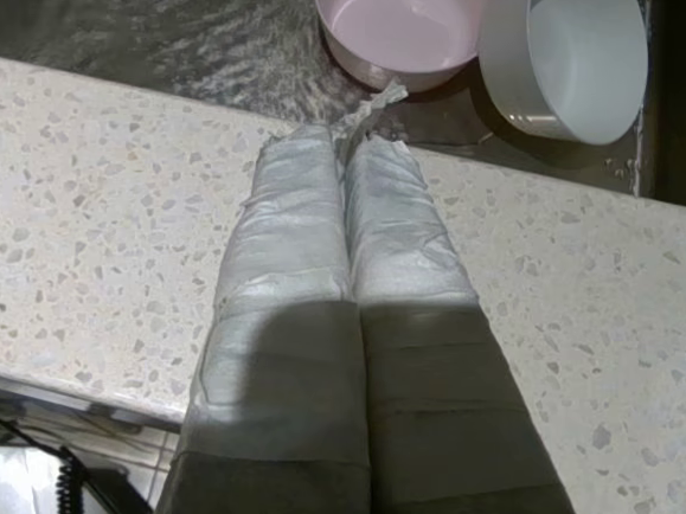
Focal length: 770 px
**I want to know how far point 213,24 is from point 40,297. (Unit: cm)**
approximately 34.3 cm

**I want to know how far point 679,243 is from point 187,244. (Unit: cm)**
approximately 14.2 cm

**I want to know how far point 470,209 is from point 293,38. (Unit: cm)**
approximately 31.4 cm

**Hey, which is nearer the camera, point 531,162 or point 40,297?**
point 40,297

